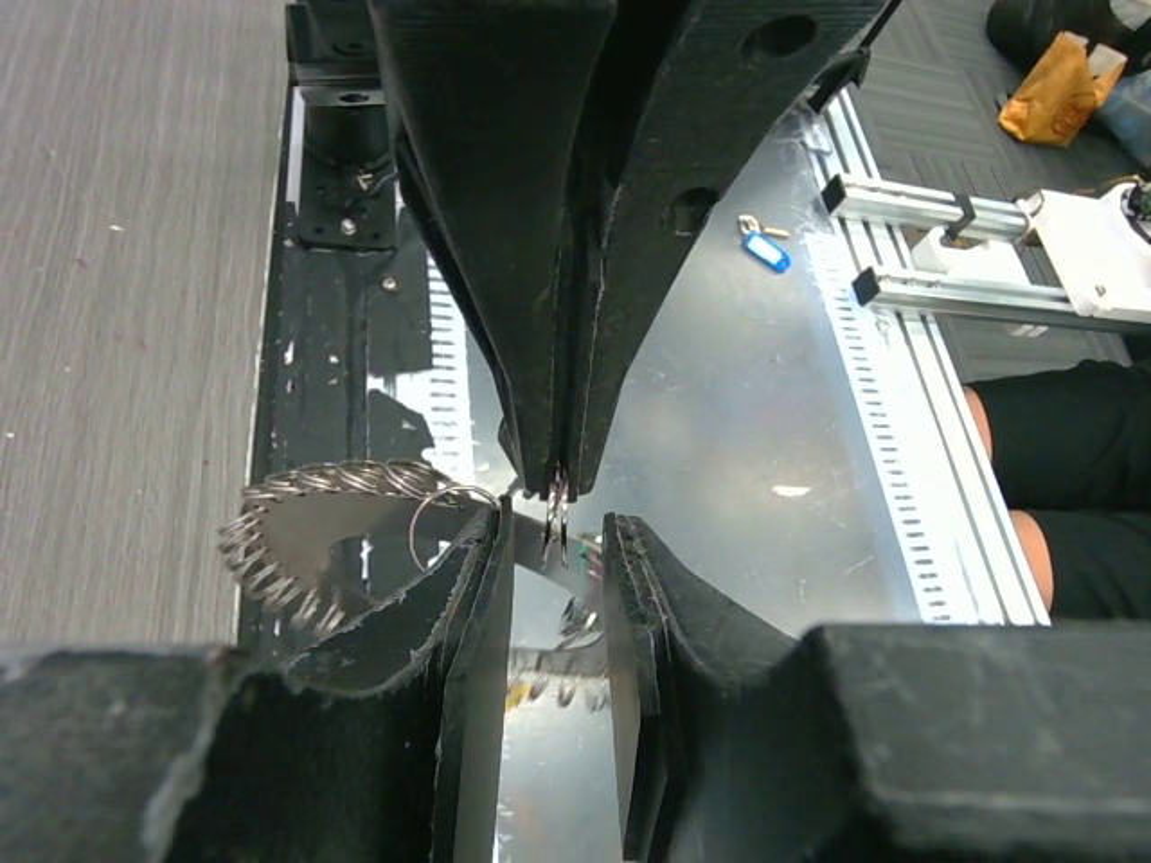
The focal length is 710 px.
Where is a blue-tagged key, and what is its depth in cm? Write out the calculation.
Location: (761, 247)
Edge pixels: (739, 223), (790, 260)
Size in pixels = √((790 − 739)² + (260 − 223)²) = 63 px
Actual size ≈ 5.8 cm
Depth = focal length × actual size ÷ size in pixels = 710 × 5.8 ÷ 63 = 65.4 cm
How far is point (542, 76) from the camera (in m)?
0.073
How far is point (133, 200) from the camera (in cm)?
48.3
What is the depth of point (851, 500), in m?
0.556
